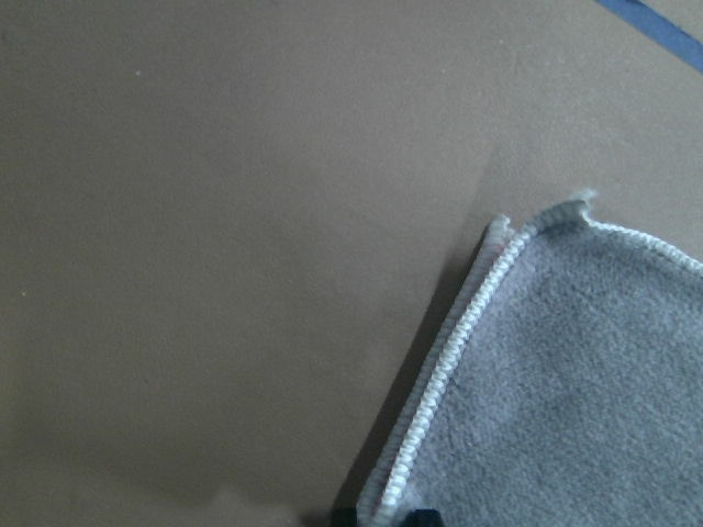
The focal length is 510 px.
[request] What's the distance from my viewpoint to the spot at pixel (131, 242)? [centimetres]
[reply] Its depth is about 15.3cm.
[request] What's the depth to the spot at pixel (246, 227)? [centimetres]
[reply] The camera is 15.9cm from the spot at pixel (246, 227).
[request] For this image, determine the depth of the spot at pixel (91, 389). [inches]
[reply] Maybe 5.9in.
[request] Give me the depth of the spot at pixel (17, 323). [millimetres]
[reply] Estimated at 147mm.
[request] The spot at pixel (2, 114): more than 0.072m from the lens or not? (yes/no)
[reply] yes
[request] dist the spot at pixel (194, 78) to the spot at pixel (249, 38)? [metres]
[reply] That's roughly 0.021m.
